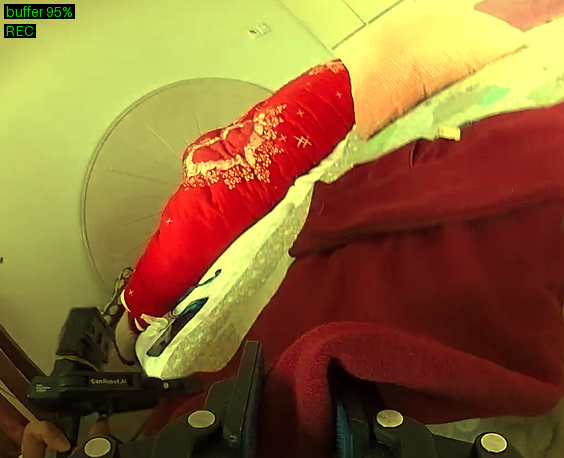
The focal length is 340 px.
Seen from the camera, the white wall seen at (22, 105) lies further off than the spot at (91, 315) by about 95.7 centimeters.
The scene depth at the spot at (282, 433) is 8.8 centimeters.
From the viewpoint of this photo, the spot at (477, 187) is 26.6 centimeters away.
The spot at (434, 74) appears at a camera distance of 56.5 centimeters.
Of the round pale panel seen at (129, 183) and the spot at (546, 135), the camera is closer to the spot at (546, 135).
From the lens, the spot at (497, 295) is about 18.1 centimeters away.
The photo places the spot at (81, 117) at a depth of 145.1 centimeters.
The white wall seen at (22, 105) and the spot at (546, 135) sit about 195.0 centimeters from each other.
